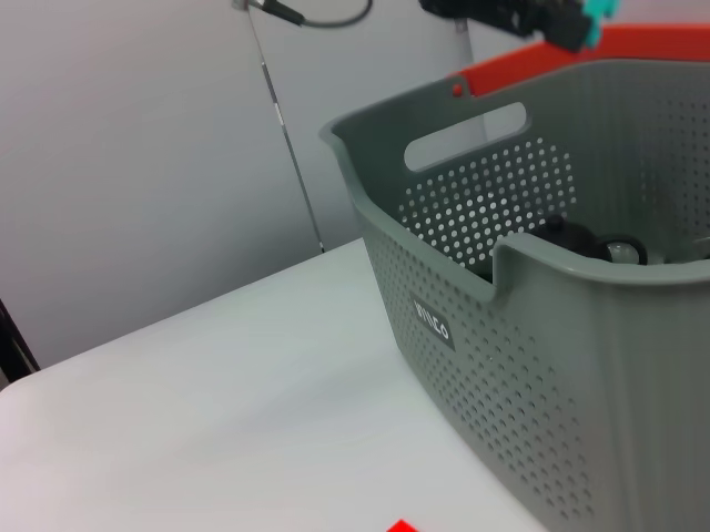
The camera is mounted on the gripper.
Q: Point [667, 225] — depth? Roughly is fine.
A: 22 inches
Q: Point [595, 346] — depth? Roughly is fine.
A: 10 inches
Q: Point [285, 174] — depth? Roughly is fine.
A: 33 inches
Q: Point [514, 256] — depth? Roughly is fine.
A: 10 inches
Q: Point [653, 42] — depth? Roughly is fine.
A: 20 inches
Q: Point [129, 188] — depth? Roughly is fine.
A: 31 inches
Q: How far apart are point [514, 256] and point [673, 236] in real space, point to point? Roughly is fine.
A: 14 inches
